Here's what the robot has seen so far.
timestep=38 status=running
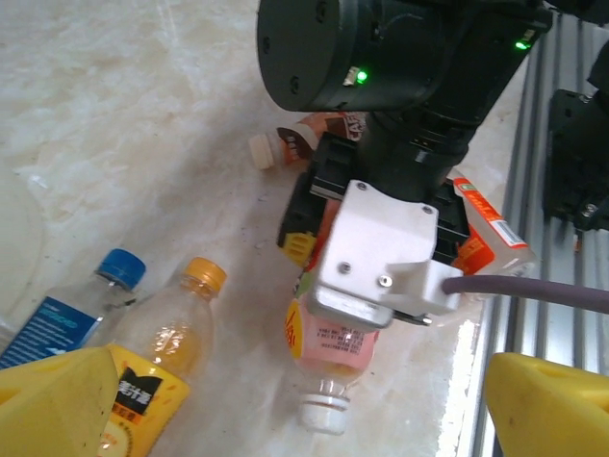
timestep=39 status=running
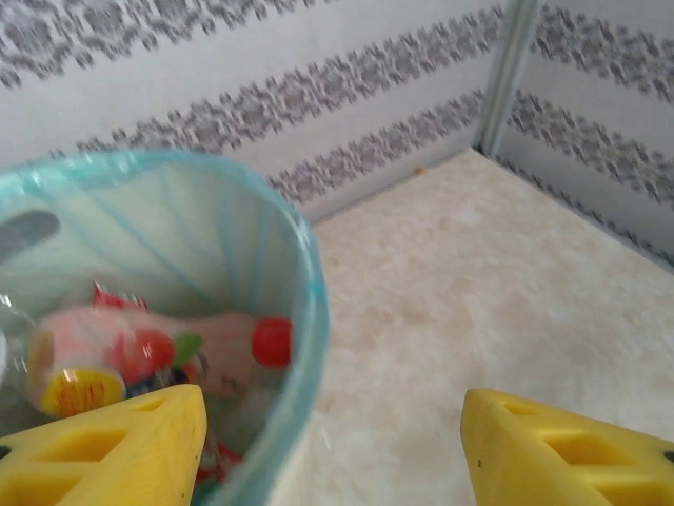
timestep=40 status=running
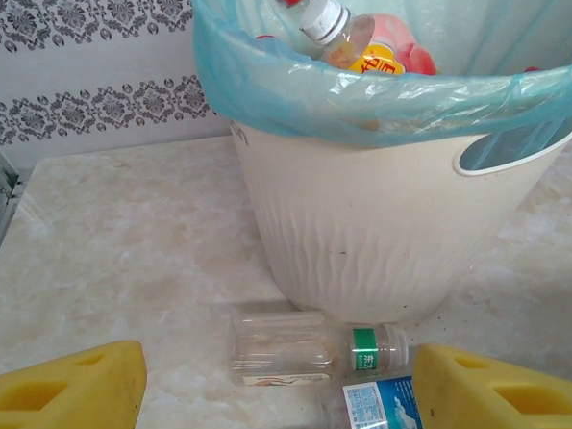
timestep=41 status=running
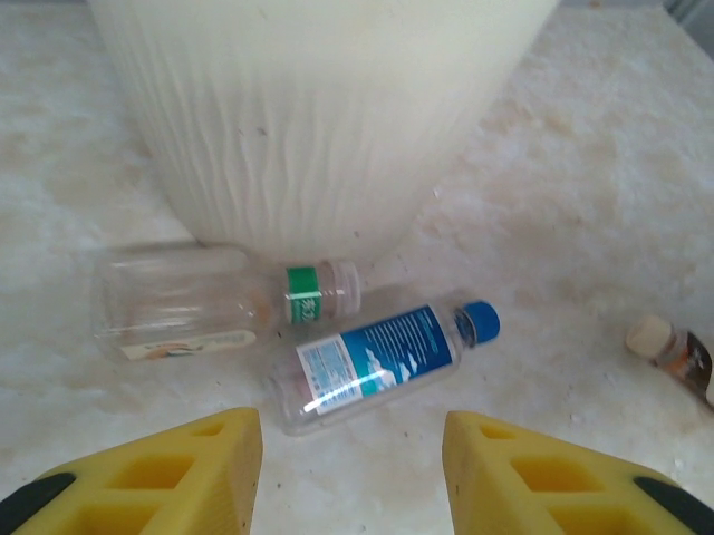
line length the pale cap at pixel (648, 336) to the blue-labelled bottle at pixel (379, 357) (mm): 233
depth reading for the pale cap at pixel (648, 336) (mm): 343
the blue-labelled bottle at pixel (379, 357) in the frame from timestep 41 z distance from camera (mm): 261
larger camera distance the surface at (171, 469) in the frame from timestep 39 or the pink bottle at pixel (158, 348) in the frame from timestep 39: pink bottle at pixel (158, 348) in the frame from timestep 39
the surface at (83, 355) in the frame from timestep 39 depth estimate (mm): 234
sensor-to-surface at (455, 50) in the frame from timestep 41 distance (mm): 164
